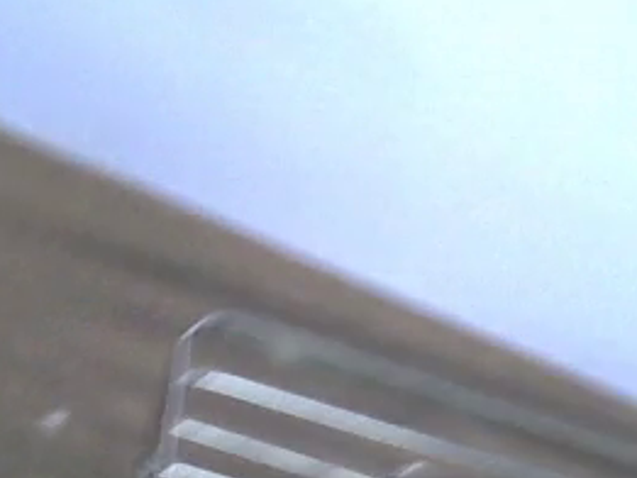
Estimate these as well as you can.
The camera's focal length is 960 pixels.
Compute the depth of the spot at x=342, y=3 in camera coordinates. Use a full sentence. Along the camera's viewing axis, the spot at x=342, y=3 is 446 mm out.
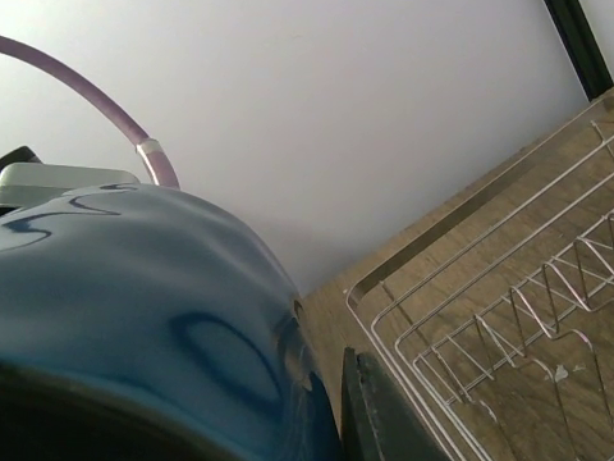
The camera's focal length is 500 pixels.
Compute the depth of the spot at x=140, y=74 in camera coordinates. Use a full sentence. Along the camera's viewing axis, the spot at x=140, y=74 is 654 mm out.
